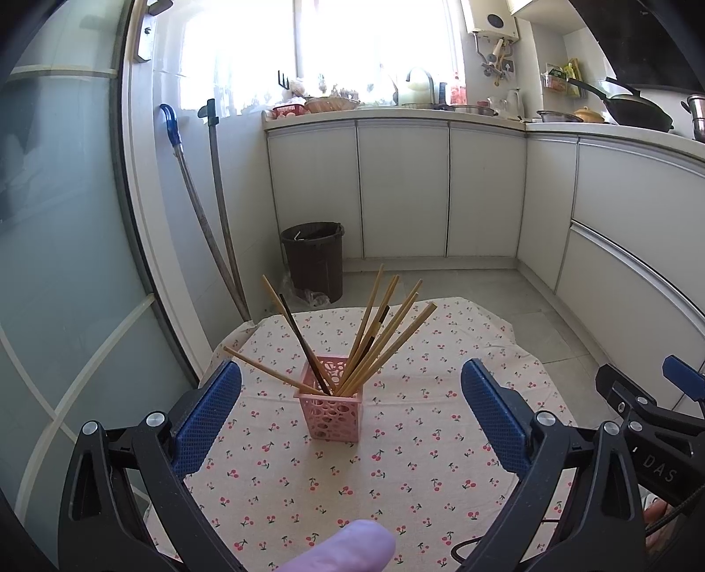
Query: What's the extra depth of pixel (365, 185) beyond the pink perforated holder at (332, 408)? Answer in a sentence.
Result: Pixel (365, 185) is more remote from the camera than the pink perforated holder at (332, 408) by 842 mm.
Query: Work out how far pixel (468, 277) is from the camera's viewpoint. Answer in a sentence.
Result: The estimated depth of pixel (468, 277) from the camera is 1257 mm.
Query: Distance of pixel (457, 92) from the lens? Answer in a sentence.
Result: From where the picture was taken, pixel (457, 92) is about 1306 mm away.
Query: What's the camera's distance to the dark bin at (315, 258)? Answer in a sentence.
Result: The depth at the dark bin at (315, 258) is 1009 mm.
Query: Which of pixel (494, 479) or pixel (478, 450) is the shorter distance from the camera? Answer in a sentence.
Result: Of pixel (478, 450) and pixel (494, 479), the one nearer the lens is pixel (494, 479).
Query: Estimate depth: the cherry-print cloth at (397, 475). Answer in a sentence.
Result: The depth of the cherry-print cloth at (397, 475) is 275 mm.
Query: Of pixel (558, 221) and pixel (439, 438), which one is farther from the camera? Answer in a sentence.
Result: Between pixel (439, 438) and pixel (558, 221), the greater distance from the camera belongs to pixel (558, 221).
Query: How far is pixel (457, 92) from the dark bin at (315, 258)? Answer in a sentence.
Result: The actual distance between pixel (457, 92) and the dark bin at (315, 258) is close to 1418 mm.
